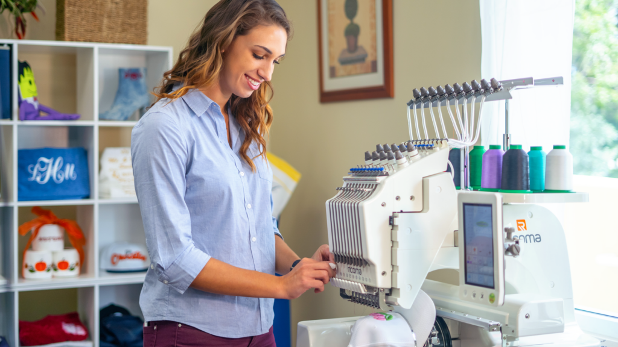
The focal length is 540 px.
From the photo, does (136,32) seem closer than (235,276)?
No

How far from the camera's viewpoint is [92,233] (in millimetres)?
2506

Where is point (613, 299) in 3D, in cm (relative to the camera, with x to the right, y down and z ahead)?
(91, 38, 162)

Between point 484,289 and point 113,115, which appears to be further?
point 113,115

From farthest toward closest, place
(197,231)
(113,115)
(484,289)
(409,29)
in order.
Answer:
(113,115), (409,29), (197,231), (484,289)

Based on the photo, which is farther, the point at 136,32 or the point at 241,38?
the point at 136,32

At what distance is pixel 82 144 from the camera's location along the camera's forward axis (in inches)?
105

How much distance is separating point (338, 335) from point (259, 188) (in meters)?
0.44

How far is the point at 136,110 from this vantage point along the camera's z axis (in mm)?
2650

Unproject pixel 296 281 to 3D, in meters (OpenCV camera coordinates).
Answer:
(-0.03, 0.24, 1.22)

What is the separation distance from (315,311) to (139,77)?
1.47 metres

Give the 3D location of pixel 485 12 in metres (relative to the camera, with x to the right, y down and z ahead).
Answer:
(0.57, -0.52, 1.74)

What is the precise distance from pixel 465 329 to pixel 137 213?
1.93 meters

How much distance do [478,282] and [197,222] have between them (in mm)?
627

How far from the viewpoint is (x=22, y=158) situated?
2404 millimetres

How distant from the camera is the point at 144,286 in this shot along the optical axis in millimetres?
1316

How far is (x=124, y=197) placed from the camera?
2533 millimetres

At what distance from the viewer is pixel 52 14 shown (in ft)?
8.95

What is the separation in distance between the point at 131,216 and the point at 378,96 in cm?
141

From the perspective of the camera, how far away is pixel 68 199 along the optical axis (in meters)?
2.46

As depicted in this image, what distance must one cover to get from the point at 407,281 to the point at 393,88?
4.01 ft

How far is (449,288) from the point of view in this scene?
1.44m

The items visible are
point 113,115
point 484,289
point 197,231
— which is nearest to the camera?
point 484,289
